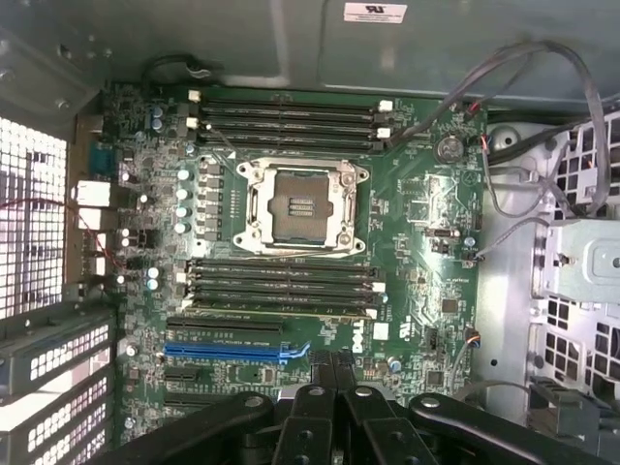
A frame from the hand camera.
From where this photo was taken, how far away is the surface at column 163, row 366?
0.304 meters

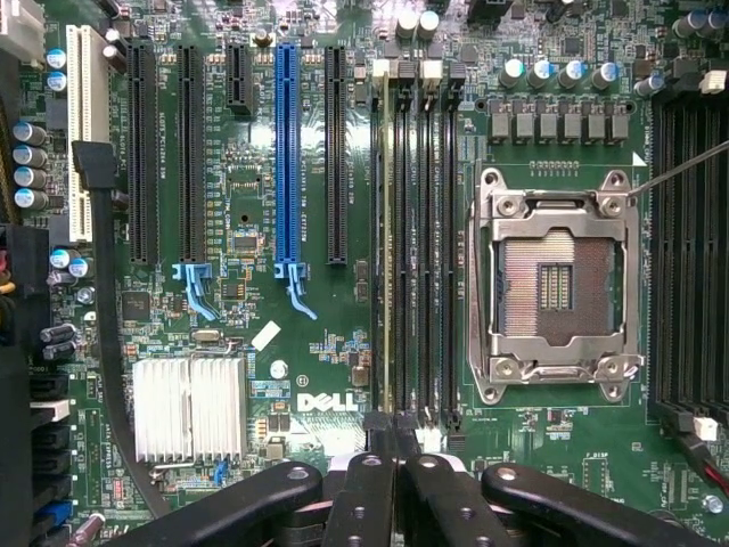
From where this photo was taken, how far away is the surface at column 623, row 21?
0.196 meters

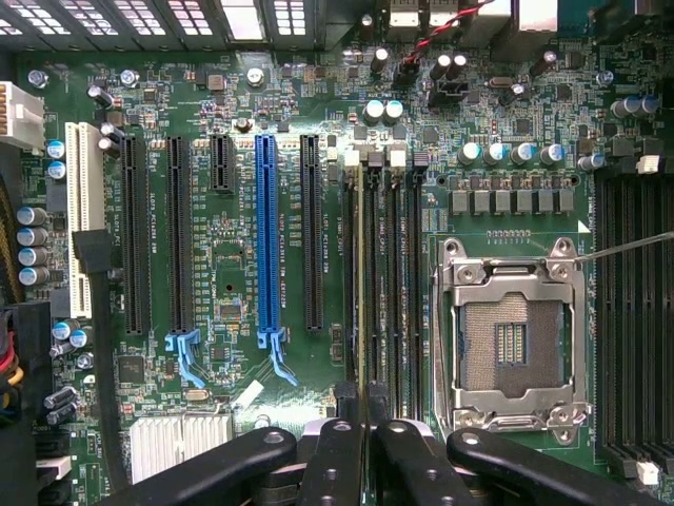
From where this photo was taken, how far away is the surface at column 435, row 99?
0.194 meters

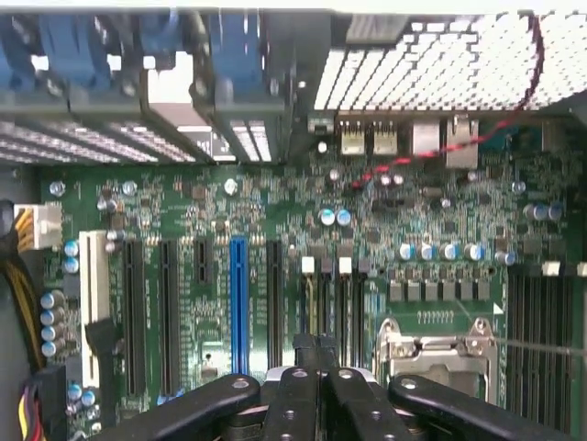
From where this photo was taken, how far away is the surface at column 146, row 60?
0.097 meters

